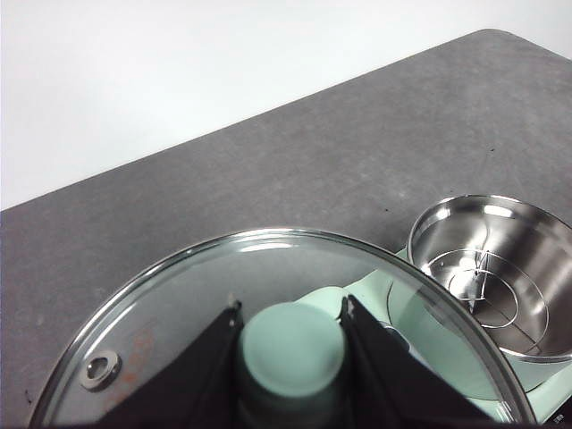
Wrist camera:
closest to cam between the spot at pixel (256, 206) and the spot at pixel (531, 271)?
spot at pixel (531, 271)
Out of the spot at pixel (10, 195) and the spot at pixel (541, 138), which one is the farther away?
spot at pixel (541, 138)
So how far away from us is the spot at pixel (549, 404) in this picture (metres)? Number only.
0.335
